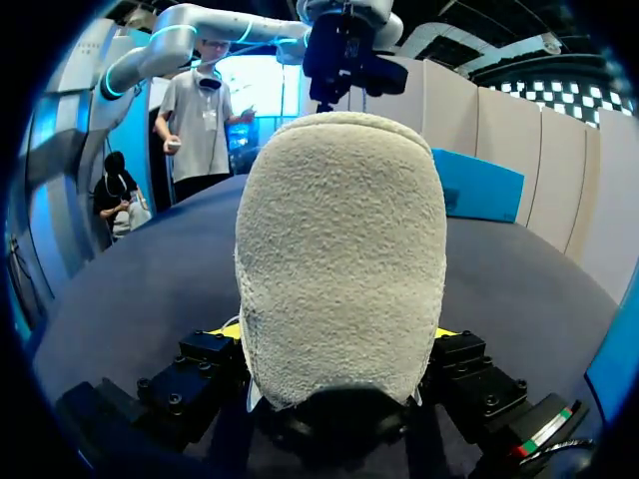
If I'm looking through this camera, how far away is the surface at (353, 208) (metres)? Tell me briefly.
It's 0.06m away.
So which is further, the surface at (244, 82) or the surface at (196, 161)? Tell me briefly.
I think the surface at (244, 82).
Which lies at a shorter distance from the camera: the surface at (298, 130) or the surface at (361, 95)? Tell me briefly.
The closer one is the surface at (298, 130).
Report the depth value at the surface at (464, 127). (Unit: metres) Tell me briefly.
Maybe 1.57m.
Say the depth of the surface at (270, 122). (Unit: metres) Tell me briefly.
Somewhere near 1.69m.
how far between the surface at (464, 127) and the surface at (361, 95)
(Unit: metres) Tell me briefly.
Close to 1.08m.
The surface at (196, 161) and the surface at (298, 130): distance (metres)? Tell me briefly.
Estimated: 1.13m.
